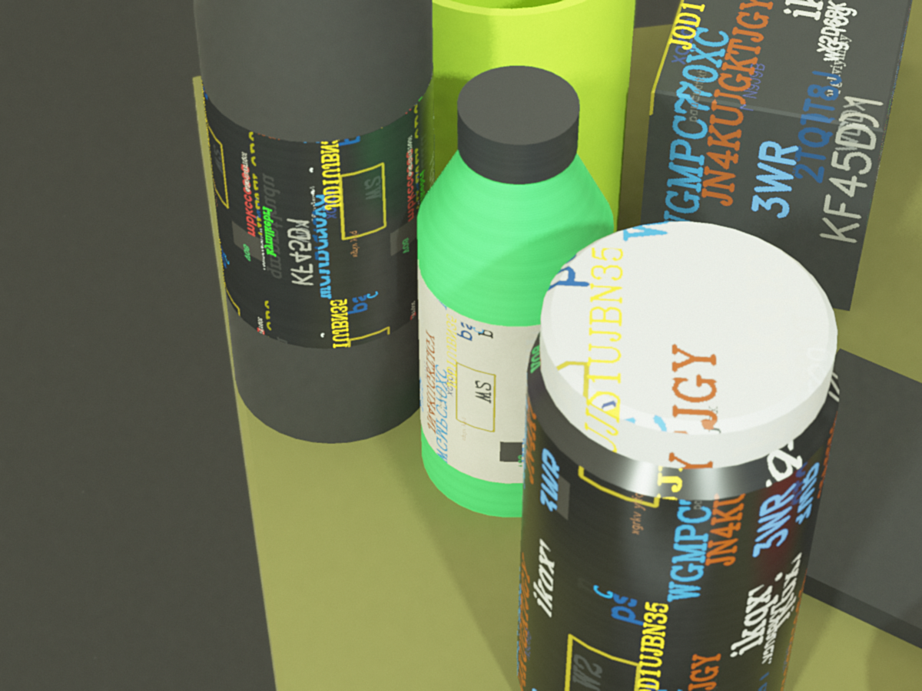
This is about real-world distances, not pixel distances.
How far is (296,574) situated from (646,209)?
15.7cm

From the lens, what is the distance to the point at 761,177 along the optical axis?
0.626m

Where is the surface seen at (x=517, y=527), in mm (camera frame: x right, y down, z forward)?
(16, 51, 598)

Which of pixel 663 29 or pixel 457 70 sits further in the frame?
pixel 663 29

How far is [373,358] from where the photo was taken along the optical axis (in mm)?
597

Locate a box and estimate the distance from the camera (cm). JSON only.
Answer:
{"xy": [777, 124], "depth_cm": 61.1}

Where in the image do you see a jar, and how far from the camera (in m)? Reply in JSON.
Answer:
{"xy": [672, 463], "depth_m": 0.452}

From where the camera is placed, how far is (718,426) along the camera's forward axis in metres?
0.444

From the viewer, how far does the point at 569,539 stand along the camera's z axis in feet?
1.582

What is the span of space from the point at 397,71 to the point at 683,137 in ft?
0.402

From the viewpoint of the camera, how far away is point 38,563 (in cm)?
172.5

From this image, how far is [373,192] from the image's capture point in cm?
55.3

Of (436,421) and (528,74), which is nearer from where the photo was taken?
(528,74)

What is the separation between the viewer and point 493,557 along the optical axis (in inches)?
23.25

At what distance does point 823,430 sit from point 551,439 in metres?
0.059

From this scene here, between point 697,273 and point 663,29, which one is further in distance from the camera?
point 663,29

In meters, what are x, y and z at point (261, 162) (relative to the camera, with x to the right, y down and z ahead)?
(-0.051, -0.046, 0.544)

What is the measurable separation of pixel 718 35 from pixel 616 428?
0.215 meters

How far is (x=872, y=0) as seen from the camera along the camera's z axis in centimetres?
64.3
